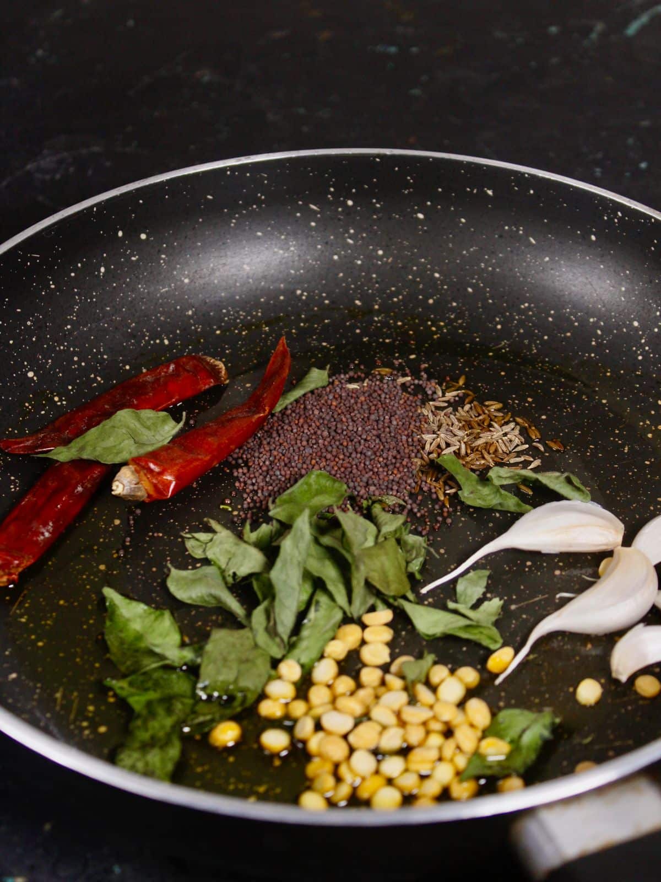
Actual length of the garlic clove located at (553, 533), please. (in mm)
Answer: close to 46 mm
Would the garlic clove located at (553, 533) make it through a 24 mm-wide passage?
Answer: Yes
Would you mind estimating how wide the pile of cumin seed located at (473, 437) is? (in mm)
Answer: About 33 mm, judging by the image.
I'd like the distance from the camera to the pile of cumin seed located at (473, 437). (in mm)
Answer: About 321 mm.
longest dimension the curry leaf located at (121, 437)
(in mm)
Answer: About 34 mm, I think.
